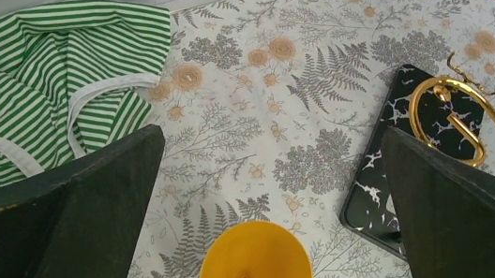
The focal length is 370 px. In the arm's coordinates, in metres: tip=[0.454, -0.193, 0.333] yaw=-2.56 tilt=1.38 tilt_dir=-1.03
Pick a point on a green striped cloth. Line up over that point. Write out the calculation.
Green striped cloth: at (59, 75)
Going straight down, the gripper lands at: (221, 233)
Offset right in the picture ≈ -0.213 m
Offset up in the picture ≈ 0.175 m
Picture right, in the arm's axes = (cos(yaw), sin(yaw)) = (cos(-2.56), sin(-2.56)) = (-0.836, -0.549)
Picture up, in the arm's axes = (-sin(yaw), cos(yaw)) = (0.549, -0.836)
Move = offset right · picture right + offset up · picture up = -0.213 · (-0.836, -0.549) + 0.175 · (0.549, -0.836) = (0.274, -0.029) m
Target = tip + move = (0.454, -0.193) + (0.274, -0.029) = (0.728, -0.222) m
Distance to move = √(0.274² + (-0.029)²) = 0.276 m
Lined up before moving (within 0.02 m)? 0.276 ≥ 0.02, so no
